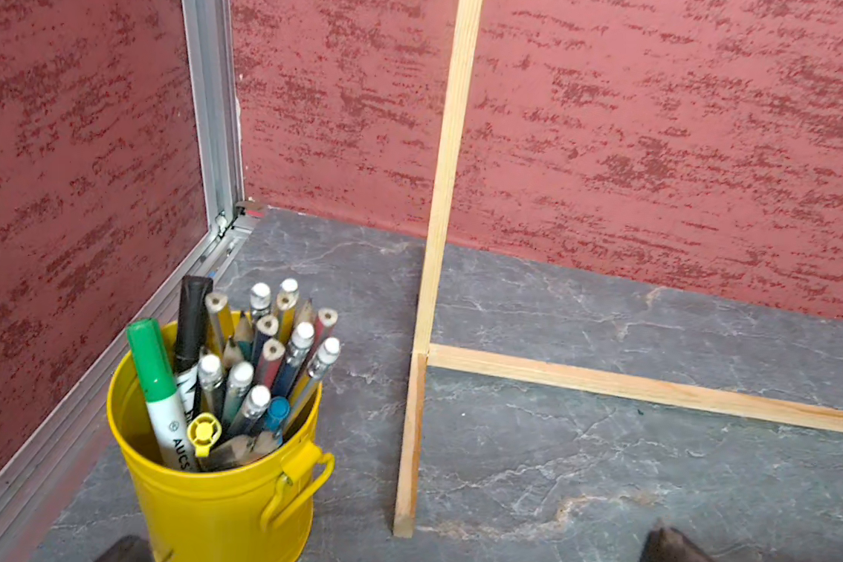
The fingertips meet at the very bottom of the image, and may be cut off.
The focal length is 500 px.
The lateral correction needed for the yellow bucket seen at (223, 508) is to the left.
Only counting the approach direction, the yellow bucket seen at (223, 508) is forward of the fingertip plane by 3.4 inches.
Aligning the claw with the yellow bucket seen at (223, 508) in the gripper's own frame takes 2.9 inches to the left and 3.6 inches down.
